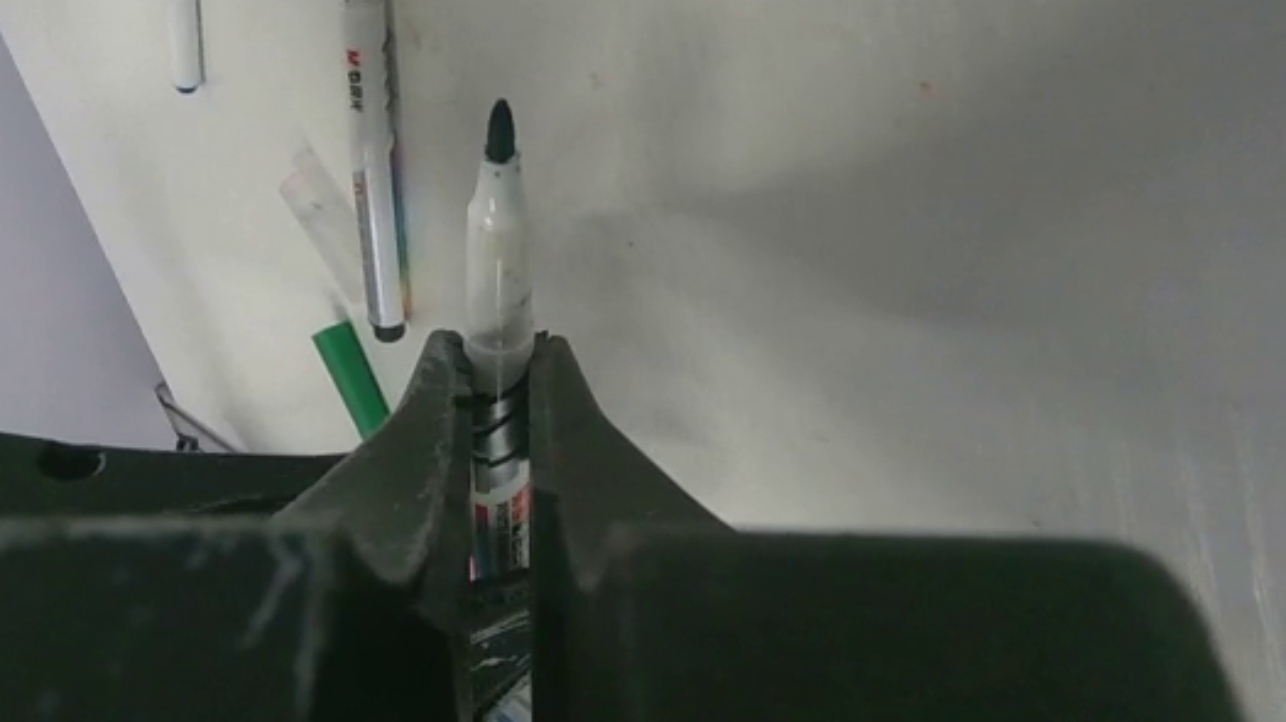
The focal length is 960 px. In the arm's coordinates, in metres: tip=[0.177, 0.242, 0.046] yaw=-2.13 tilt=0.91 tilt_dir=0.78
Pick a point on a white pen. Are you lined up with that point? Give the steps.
White pen: pixel (378, 211)
Going straight down, the gripper lands at: (648, 274)
Offset right in the image ≈ -0.079 m
Offset up in the image ≈ -0.030 m (measured in the arm's xy plane; from this camera angle, the point appears above the landing spot)
Image right, in the arm's axes = (cos(yaw), sin(yaw)) = (cos(-2.13), sin(-2.13)) = (-0.531, -0.848)
Image up, in the arm's axes = (-sin(yaw), cos(yaw)) = (0.848, -0.531)
Move = offset right × image right + offset up × image up = -0.079 × (-0.531, -0.848) + (-0.030) × (0.848, -0.531) = (0.017, 0.083) m
Goal = tip + move = (0.177, 0.242) + (0.017, 0.083) = (0.194, 0.325) m
Distance to move = √(0.017² + 0.083²) = 0.085 m
Lined up (within 0.02 m)? 0.085 ≥ 0.02, so no
